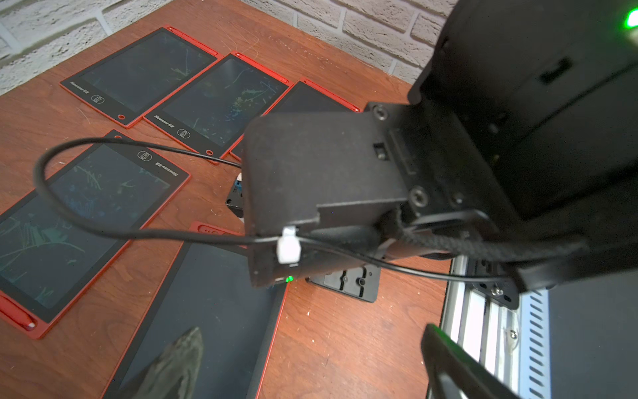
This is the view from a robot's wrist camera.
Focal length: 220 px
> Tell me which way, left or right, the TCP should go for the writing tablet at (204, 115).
left
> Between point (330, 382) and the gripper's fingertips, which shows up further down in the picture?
point (330, 382)
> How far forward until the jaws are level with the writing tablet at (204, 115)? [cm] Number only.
32.2
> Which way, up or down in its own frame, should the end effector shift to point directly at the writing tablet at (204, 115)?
up
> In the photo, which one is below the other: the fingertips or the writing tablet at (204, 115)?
the fingertips
